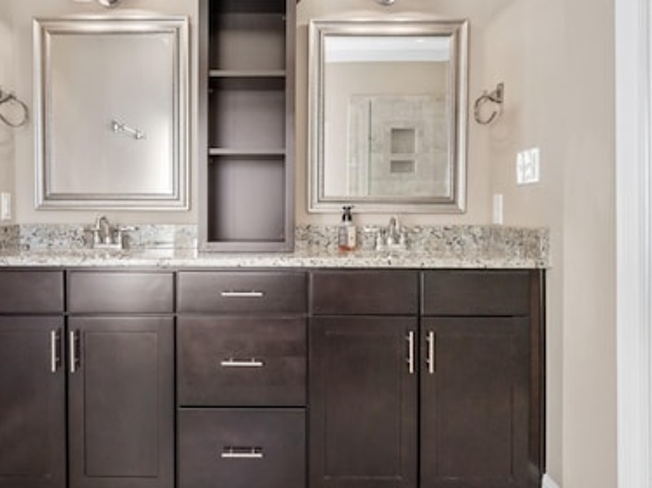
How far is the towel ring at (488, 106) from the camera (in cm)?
238.2
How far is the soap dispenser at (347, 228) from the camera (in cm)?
241.4
